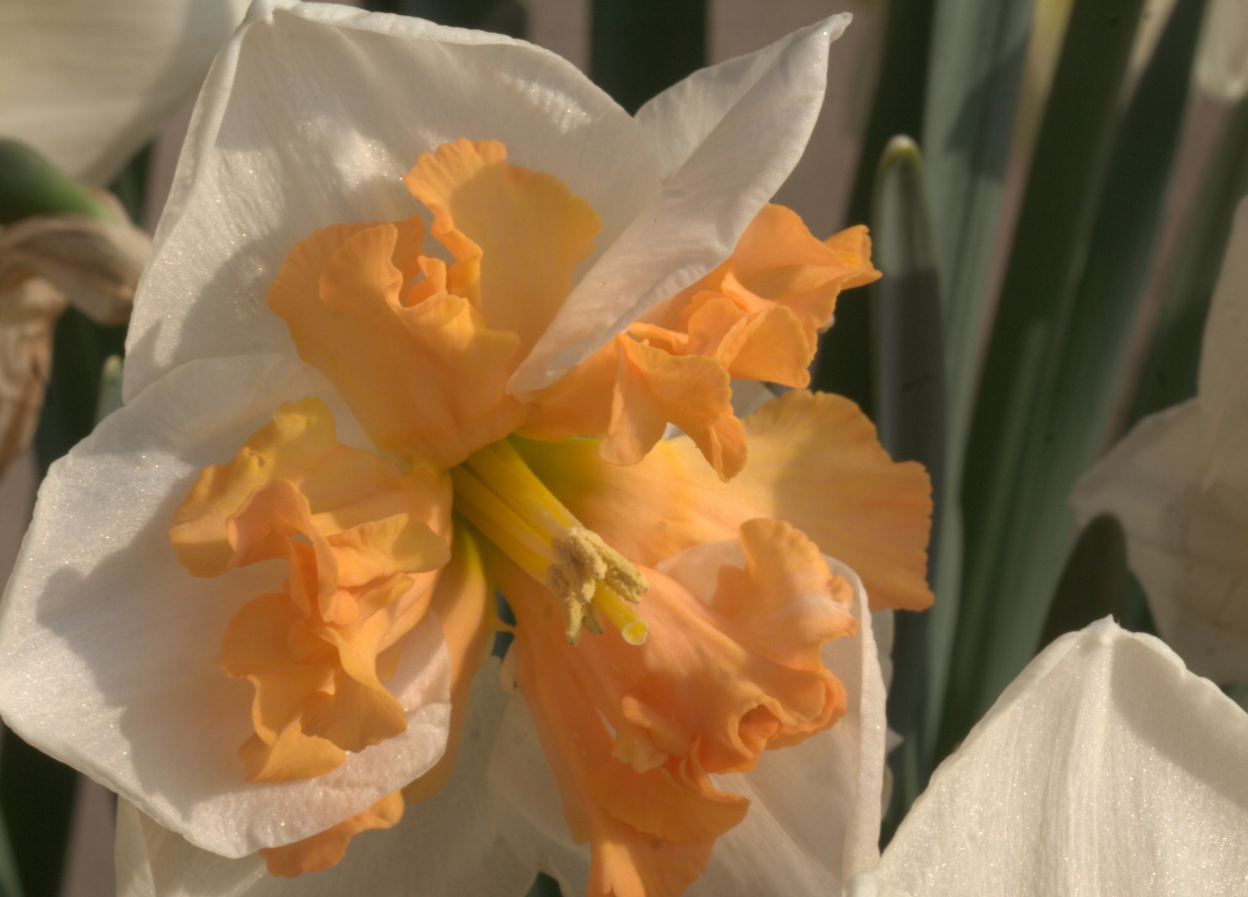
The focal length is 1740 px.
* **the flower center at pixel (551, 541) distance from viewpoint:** 142 millimetres
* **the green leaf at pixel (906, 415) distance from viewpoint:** 178 millimetres
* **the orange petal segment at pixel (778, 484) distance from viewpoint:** 148 millimetres
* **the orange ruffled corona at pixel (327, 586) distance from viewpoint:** 126 millimetres
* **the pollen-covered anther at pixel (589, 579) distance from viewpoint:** 137 millimetres
